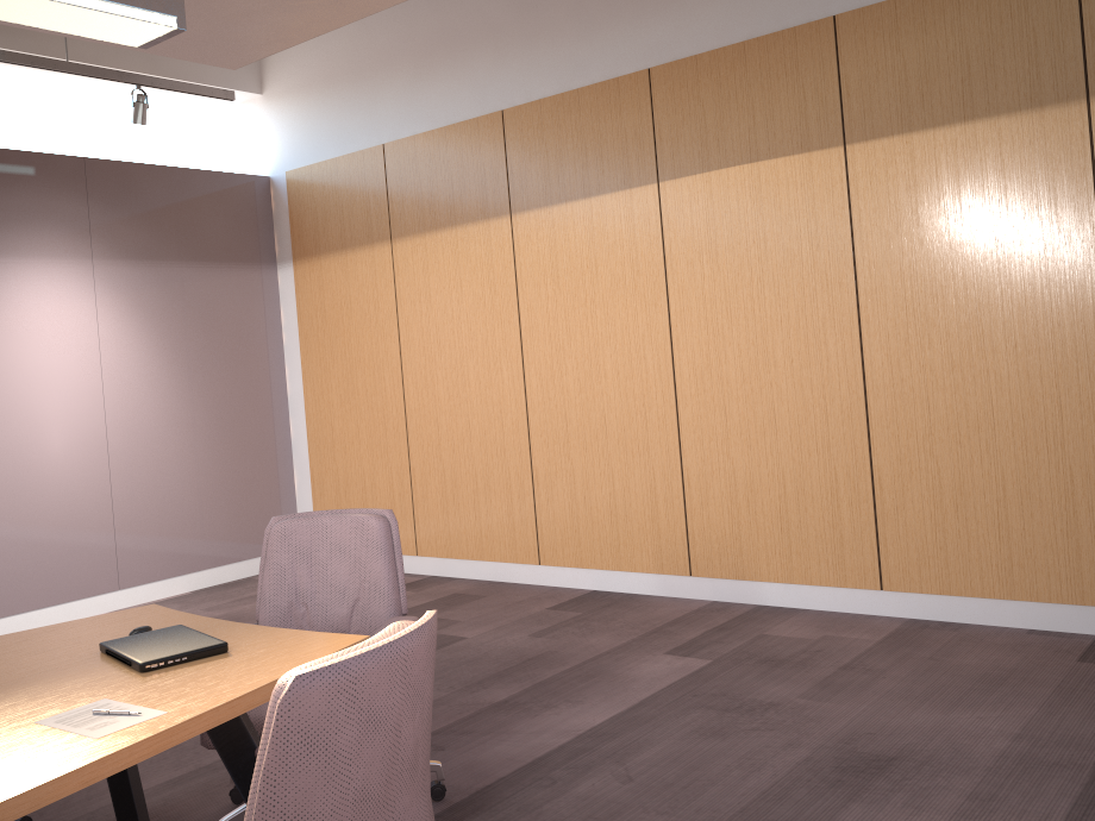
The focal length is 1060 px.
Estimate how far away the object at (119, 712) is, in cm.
222.1
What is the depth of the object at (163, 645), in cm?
273.0
